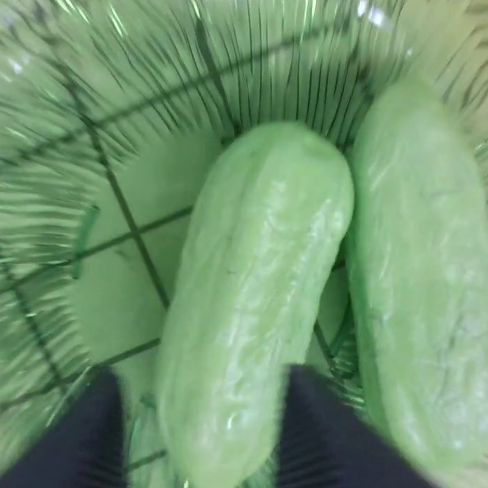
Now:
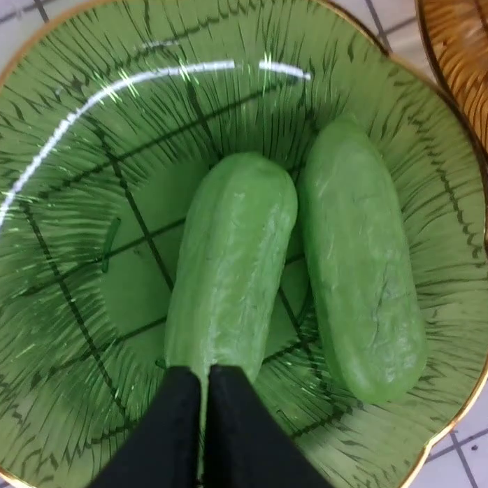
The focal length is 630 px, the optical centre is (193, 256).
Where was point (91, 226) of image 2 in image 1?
[58, 215]
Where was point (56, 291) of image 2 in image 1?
[9, 302]
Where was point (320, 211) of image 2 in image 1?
[376, 211]
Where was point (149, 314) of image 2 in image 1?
[134, 336]
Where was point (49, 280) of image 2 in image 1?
[1, 287]
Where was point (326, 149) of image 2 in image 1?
[388, 124]
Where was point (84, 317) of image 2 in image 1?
[46, 338]
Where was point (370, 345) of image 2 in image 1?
[435, 398]
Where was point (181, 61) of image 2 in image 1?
out of view
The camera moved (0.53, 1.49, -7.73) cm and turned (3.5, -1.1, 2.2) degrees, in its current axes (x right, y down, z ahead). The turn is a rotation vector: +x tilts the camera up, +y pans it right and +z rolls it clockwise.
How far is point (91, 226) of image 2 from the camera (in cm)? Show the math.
Match in image 1: (58, 215)
Lens distortion: small
With the camera's turn undone = (58, 215) rotated by (-3.5, 1.1, -2.2) degrees = (70, 259)
Parallax in y = 259 - 226 = 33 px
Pixels from centre = 259 - 256 = 3 px
Depth = (focal length * move down - pixels from centre * move ahead) / parallax = (630 * 1.49 - 3 * (-7.73)) / 33 = (938.7 - (-23.19)) / 33 = 961.89 / 33 = 29.1 cm
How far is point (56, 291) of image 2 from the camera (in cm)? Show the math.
Match in image 1: (9, 302)
Lens distortion: small
With the camera's turn undone = (9, 302) rotated by (-3.5, 1.1, -2.2) degrees = (24, 347)
Parallax in y = 347 - 291 = 56 px
Pixels from centre = 347 - 256 = 91 px
Depth = (focal length * move down - pixels from centre * move ahead) / parallax = (630 * 1.49 - 91 * (-7.73)) / 56 = (938.7 - (-703.43)) / 56 = 1642.13 / 56 = 29.3 cm
